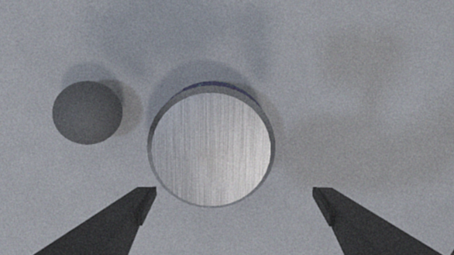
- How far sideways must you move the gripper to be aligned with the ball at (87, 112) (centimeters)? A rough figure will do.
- left by 9 centimeters
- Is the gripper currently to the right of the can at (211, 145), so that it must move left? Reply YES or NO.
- YES
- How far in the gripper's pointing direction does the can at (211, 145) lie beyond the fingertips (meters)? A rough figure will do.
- 0.06 meters
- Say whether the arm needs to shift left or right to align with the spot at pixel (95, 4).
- left
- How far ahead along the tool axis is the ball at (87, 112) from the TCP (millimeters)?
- 50 millimeters
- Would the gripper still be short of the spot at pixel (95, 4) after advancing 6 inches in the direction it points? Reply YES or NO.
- NO
